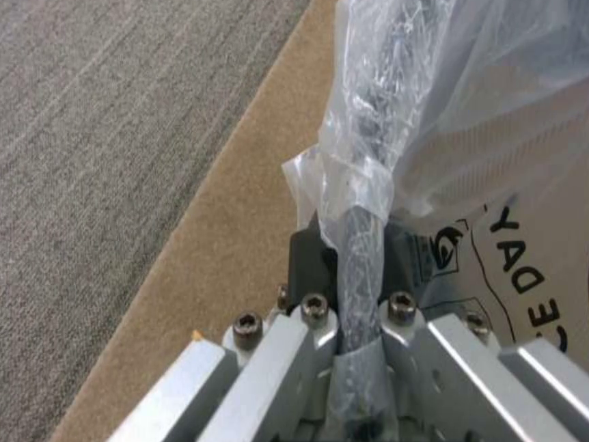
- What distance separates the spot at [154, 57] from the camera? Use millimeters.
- That's 568 millimeters.
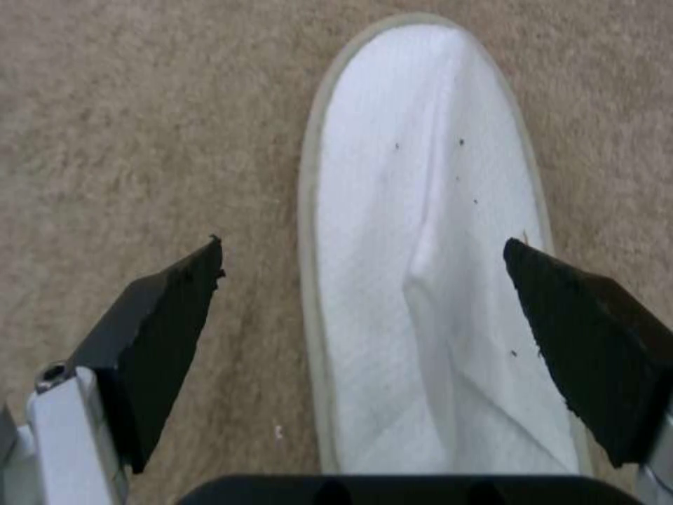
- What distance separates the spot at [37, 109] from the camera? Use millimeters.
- That's 169 millimeters.
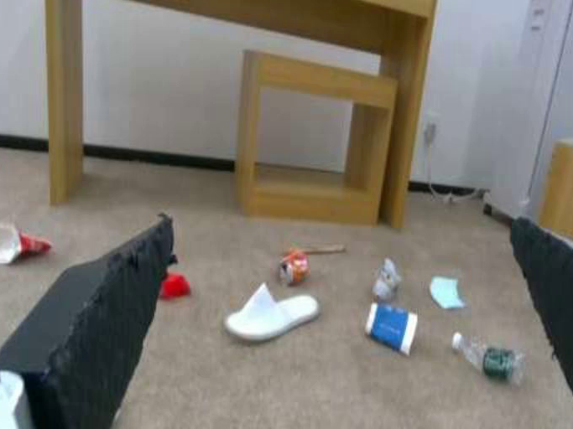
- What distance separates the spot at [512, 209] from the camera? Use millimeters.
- That's 2061 millimeters.
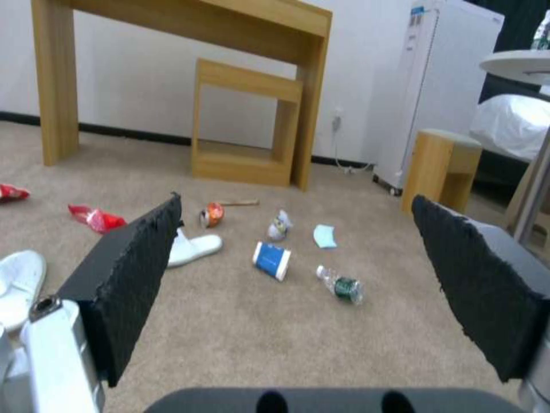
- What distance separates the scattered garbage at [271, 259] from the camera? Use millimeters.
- That's 917 millimeters.
